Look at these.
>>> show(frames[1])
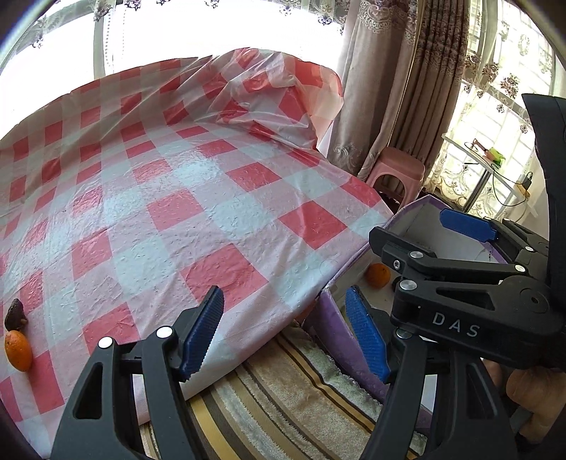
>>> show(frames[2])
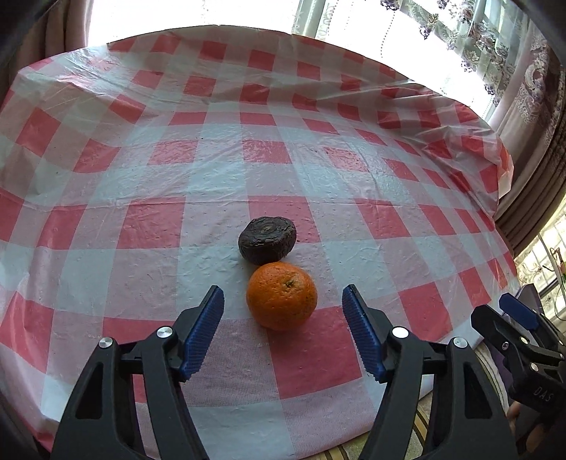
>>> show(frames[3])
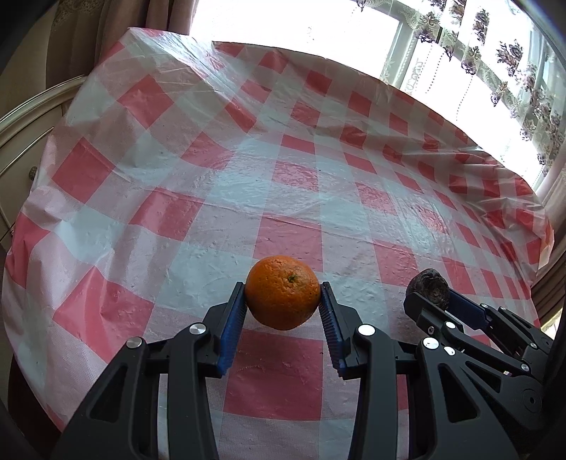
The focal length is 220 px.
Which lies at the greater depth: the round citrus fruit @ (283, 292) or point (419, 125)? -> Point (419, 125) is farther.
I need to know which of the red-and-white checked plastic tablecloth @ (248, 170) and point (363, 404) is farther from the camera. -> The red-and-white checked plastic tablecloth @ (248, 170) is deeper.
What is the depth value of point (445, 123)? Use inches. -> Its depth is about 17.3 inches.
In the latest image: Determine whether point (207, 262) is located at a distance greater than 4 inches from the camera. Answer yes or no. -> yes
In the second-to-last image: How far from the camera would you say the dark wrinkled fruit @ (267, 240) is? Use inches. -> 5.4 inches, roughly.
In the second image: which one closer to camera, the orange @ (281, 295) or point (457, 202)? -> The orange @ (281, 295), it seems.
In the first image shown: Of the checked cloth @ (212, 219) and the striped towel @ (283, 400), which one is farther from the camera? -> My answer is the checked cloth.
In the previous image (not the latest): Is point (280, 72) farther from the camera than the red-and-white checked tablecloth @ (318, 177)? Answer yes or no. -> yes
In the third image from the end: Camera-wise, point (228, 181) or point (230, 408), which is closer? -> Closer: point (230, 408)
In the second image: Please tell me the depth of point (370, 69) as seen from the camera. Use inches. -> 16.8 inches or so.
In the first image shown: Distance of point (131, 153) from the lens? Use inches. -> The camera is 12.3 inches from point (131, 153).
